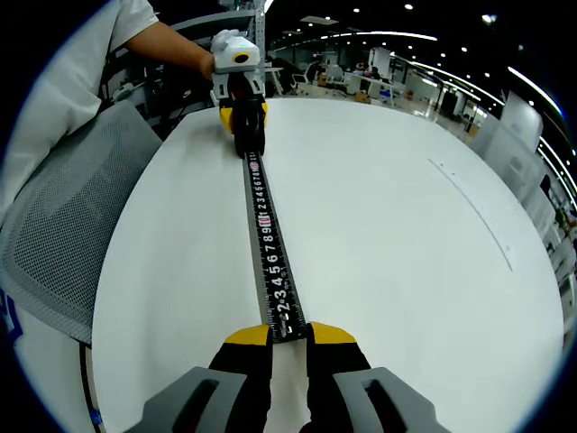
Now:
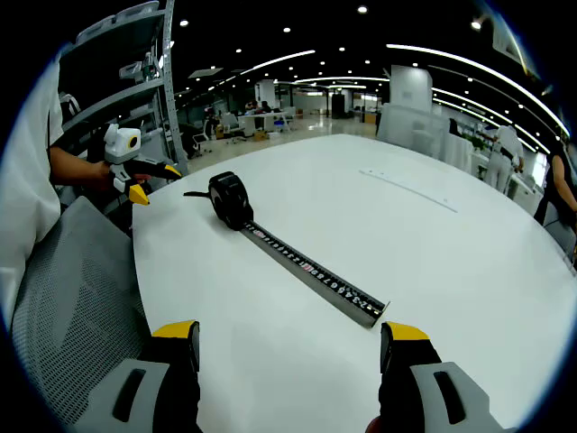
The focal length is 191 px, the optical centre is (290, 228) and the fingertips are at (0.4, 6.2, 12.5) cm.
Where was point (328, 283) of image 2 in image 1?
[268, 252]
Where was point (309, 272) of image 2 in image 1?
[260, 228]
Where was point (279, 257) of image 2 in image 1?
[251, 197]
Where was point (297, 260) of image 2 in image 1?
[262, 207]
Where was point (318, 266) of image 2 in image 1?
[276, 226]
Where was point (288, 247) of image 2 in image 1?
[266, 190]
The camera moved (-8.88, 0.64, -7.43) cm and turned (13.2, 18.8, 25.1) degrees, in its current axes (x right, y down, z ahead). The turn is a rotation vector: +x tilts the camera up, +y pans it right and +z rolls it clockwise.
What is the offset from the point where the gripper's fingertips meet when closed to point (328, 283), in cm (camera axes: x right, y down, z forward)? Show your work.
Same point in image 1: (268, 252)
Lens distortion: small
Without the rotation = (268, 252) rotated by (-13.2, -18.8, -25.1) degrees = (223, 326)
Disparity in x = 223 − 328 = -105 px
Pixels from centre = 223 − 290 = -67 px
Depth = (focal length × move right − pixels from centre × move ahead) / disparity = (191 × (-8.88) − (-67) × (-7.43)) / (-105) = (-1696.08 − 497.81) / (-105) = -2193.89 / (-105) = 20.9 cm
Right of the camera ≈ 4.3 cm
Down from the camera ≈ 6.3 cm
From the fingertips = (right, down, depth) − fingertips = (4.3, 6.3, 20.9) − (0.4, 6.2, 12.5) = (3.9, 0.1, 8.4) cm
Between the fingers? no
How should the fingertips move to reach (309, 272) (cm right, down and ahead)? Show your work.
Same point in image 1: (260, 228)
Lens distortion: small
Without the rotation = (260, 228) rotated by (-13.2, -18.8, -25.1) degrees = (203, 304)
Disparity in x = 203 − 309 = -106 px
Pixels from centre = 203 − 290 = -87 px
Depth = (focal length × move right − pixels from centre × move ahead) / disparity = (191 × (-8.88) − (-87) × (-7.43)) / (-106) = (-1696.08 − 646.41) / (-106) = -2342.49 / (-106) = 22.1 cm
Right of the camera = (x − centre x) × depth / focal length = (309 − 290) × 22.1 / 191 = 2.2 cm
Down from the camera = (y − centre y) × depth / focal length = (272 − 228) × 22.1 / 191 = 5.1 cm
From the fingertips = (right, down, depth) − fingertips = (2.2, 5.1, 22.1) − (0.4, 6.2, 12.5) = (1.8, -1.1, 9.6) cm
Between the fingers? no
